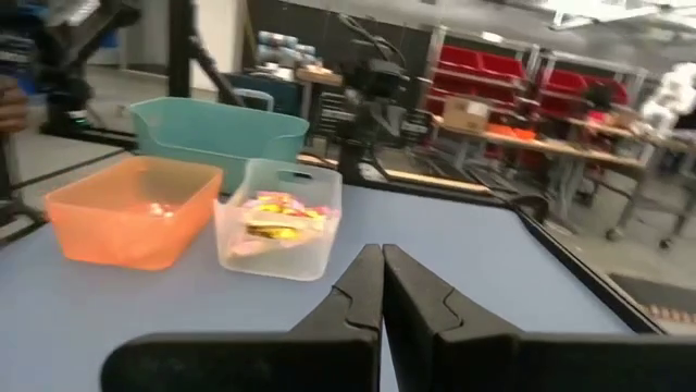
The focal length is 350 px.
the point at [497, 121] observed depth: 3.30 metres
Euclidean the point at [653, 83]–the point at [620, 244]: 2.66 metres
the point at [620, 244] camera distance: 3.07 metres
measured depth of the point at [40, 358]: 0.26 metres
the point at [588, 173] ↔ the point at [40, 358] distance: 4.43 metres
closer to viewer the point at [654, 293] vs the point at [588, 173]: The point at [654, 293]
spatial distance the point at [313, 63] to the point at [497, 121]: 1.77 metres
the point at [653, 83] or the point at [313, 63] farther away: The point at [653, 83]
